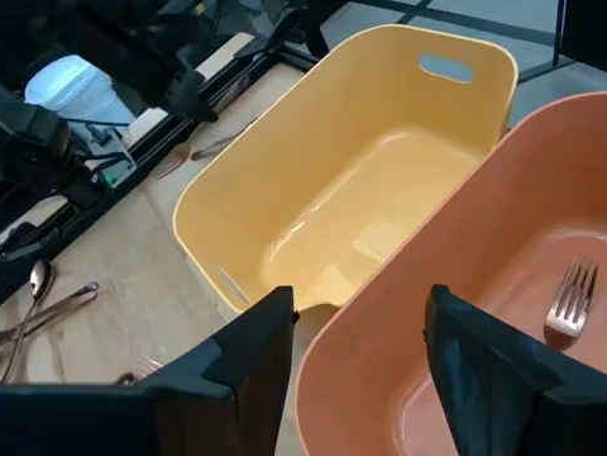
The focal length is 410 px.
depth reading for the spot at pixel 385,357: 27.4 cm
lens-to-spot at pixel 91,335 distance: 50.3 cm
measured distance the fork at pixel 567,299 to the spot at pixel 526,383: 28.1 cm
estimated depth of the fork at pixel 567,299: 28.8 cm
